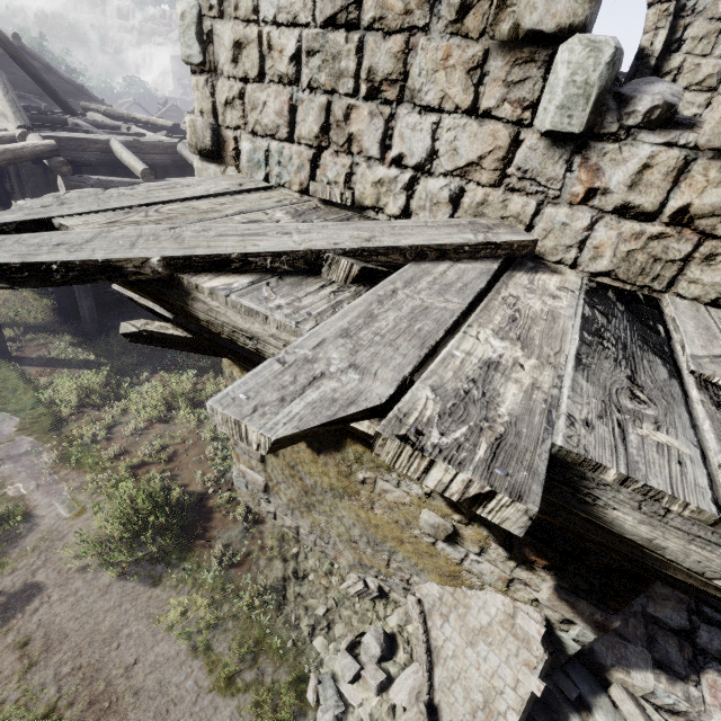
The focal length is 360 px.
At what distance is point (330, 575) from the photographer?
6578 mm

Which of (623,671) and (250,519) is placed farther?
(250,519)

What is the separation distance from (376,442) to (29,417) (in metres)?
11.6

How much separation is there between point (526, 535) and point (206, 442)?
749 centimetres

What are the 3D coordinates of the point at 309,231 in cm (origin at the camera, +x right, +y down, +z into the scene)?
(-32, -80, 223)

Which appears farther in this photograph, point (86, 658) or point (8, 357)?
point (8, 357)

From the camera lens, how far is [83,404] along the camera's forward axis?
10.0m

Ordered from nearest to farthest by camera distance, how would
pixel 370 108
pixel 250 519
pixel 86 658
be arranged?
pixel 370 108 → pixel 86 658 → pixel 250 519

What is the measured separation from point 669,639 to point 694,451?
631 cm

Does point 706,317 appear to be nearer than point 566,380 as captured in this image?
No

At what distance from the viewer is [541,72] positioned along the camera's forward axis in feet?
7.54

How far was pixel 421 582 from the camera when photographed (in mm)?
5574

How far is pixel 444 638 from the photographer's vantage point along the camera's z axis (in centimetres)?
509

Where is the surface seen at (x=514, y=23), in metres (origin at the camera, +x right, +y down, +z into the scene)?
(0.94, -2.07, 2.21)

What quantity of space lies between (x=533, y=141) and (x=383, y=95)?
1208mm

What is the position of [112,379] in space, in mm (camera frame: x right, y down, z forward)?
(-7612, 570, 11047)

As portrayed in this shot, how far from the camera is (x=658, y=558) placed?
3.99ft

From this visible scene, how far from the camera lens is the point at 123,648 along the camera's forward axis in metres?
5.38

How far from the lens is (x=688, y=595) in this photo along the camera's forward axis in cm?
264

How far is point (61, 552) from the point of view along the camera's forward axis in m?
6.27

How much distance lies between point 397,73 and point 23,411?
37.9 ft

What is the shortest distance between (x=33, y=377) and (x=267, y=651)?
1037cm

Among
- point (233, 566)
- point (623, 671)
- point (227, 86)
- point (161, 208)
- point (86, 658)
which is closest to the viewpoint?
point (161, 208)
